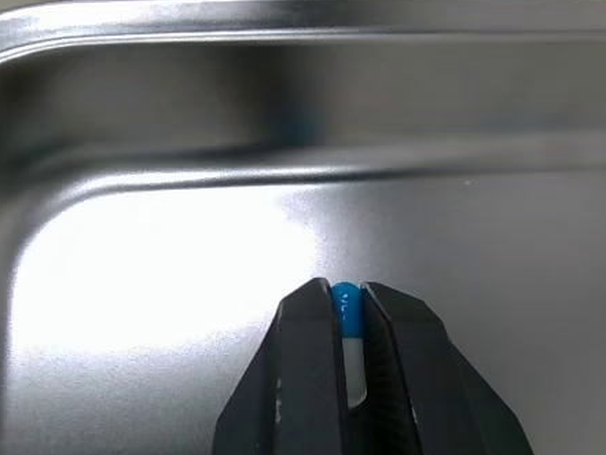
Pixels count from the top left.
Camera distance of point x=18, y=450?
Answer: 9.3 centimeters
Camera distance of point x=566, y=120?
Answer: 12.5 centimeters
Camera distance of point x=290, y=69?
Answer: 10.7 centimeters
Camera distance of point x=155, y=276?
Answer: 10.9 centimeters
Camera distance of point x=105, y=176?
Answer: 11.3 centimeters
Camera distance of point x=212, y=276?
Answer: 11.1 centimeters
